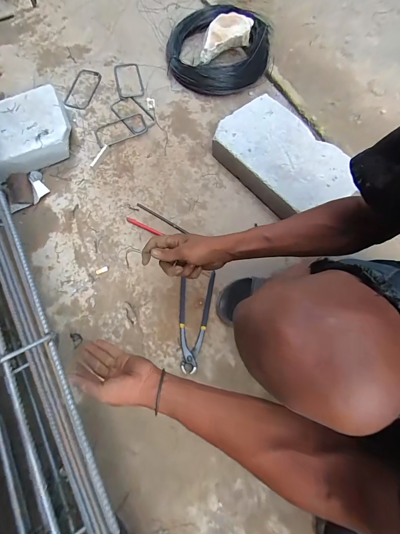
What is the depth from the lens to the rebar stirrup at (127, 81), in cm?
81.2
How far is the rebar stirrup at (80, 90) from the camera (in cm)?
81.0
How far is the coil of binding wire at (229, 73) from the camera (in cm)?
79.3
